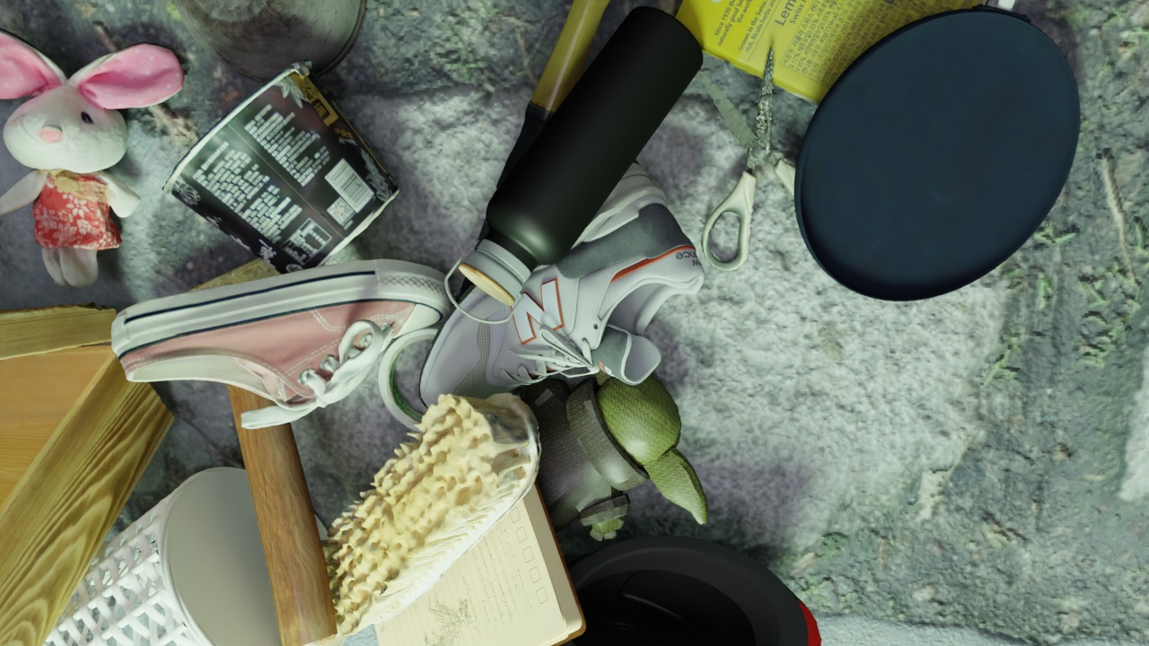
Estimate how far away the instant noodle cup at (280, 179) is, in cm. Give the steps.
Opposite edges: (164, 191), (310, 72)
Physical size parallel to the image plane: about 13.6 cm
Apparent size = sqrt((310 - 164)^2 + (191 - 72)^2) = 188 px
Focal length: about 820 px
Depth = focal length * physical size / apparent size = 820 * 13.6 / 188 = 59.3 cm
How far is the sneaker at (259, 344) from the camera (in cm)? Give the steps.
Opposite edges: (125, 374), (449, 309)
Physical size parallel to the image plane: about 23.0 cm
Apparent size = sqrt((449 - 125)^2 + (374 - 309)^2) = 330 px
Depth = focal length * physical size / apparent size = 820 * 23.0 / 330 = 57.2 cm
